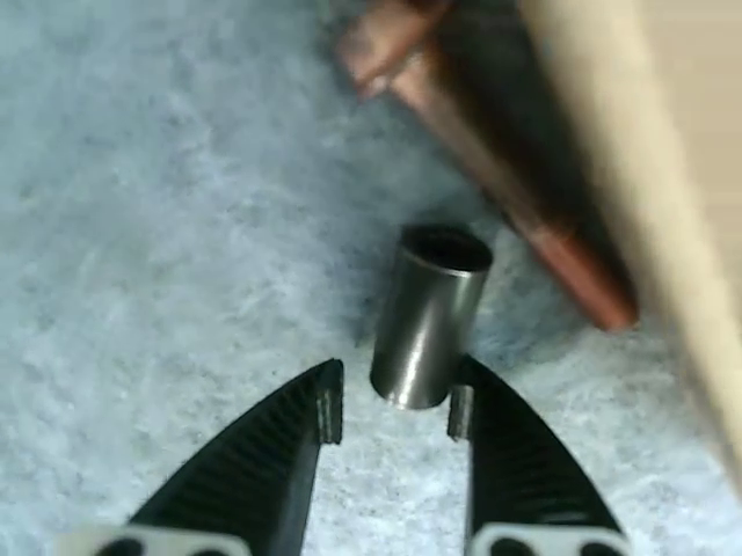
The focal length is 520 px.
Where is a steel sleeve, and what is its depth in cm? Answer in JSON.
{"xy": [430, 312], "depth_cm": 9.3}
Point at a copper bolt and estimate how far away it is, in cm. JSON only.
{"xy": [499, 197], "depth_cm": 8.8}
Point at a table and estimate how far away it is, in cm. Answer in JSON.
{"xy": [151, 231], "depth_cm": 11.0}
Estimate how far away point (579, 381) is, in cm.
11.4
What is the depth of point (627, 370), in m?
0.111
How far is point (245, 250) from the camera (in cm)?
10.9
